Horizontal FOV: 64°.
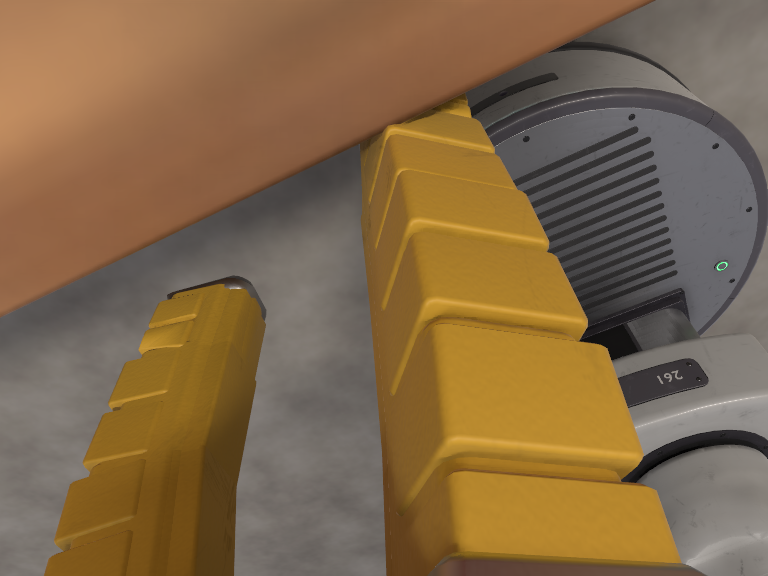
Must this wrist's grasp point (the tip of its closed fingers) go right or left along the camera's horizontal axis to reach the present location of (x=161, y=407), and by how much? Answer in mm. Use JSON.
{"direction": "left", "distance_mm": 36}

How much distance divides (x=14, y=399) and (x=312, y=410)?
0.631 metres

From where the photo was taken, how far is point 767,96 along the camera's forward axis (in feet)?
3.365

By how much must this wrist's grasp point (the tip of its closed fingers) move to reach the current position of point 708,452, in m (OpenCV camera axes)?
(0.285, 0.145, 0.389)

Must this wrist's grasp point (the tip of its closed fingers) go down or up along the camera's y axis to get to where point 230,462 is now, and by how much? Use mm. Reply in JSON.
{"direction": "down", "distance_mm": 35}

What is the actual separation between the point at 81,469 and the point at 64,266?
1.590 meters

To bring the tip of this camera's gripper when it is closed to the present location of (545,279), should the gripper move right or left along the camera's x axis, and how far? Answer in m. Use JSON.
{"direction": "right", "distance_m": 0.022}

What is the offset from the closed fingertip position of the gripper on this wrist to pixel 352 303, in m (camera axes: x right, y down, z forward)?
(-0.058, 0.034, 1.083)

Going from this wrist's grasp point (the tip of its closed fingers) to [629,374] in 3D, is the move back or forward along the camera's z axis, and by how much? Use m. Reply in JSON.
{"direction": "forward", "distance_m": 0.418}

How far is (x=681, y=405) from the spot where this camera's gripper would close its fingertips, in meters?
0.470

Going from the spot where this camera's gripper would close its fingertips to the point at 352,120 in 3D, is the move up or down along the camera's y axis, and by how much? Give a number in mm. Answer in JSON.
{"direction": "up", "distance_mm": 21}

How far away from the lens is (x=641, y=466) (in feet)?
1.826

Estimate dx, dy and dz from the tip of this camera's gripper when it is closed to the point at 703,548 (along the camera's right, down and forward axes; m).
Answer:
(0.263, 0.213, 0.354)

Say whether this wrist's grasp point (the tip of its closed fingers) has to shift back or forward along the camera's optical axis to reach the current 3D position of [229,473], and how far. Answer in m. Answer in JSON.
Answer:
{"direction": "back", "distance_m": 0.030}

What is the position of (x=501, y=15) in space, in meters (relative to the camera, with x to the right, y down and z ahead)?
(0.015, -0.036, 0.081)

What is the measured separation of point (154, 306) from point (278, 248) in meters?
0.277

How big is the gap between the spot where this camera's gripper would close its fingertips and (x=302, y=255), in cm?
101.1

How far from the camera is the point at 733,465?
518mm

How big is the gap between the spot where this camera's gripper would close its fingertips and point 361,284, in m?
1.056

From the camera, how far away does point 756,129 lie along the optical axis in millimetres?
1063
